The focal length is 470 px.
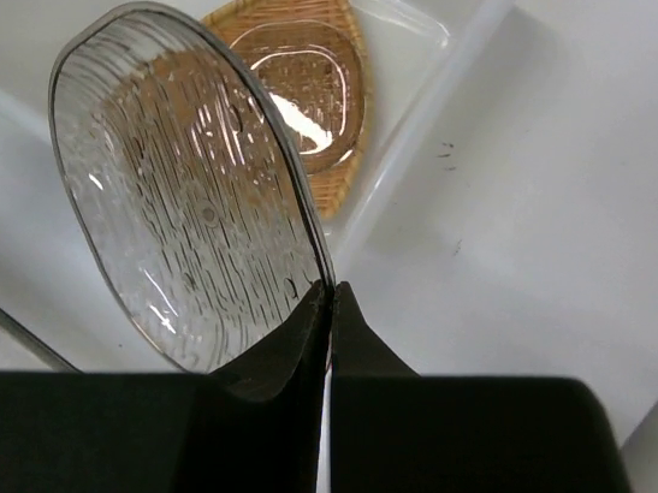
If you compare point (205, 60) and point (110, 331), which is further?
point (110, 331)

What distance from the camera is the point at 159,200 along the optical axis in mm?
188

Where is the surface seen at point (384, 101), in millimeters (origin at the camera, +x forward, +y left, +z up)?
(451, -54, 140)

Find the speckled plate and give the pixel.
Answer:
[185,185]

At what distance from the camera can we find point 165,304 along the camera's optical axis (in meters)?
0.203

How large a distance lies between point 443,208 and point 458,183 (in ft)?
0.093

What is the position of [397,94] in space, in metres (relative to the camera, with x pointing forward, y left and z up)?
(0.448, -0.066, 0.147)

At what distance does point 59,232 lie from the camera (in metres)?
0.511

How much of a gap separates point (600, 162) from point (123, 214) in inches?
16.39

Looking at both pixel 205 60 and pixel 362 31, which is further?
pixel 362 31

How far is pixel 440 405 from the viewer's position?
0.033m

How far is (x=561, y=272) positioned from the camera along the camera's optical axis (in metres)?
0.436

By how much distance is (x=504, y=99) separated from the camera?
43.8cm

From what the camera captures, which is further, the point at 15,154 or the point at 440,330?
the point at 15,154

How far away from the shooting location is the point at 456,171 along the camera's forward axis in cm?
44.7

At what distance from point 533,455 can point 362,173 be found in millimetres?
434

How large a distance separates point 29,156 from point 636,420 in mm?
666

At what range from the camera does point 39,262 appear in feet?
1.693
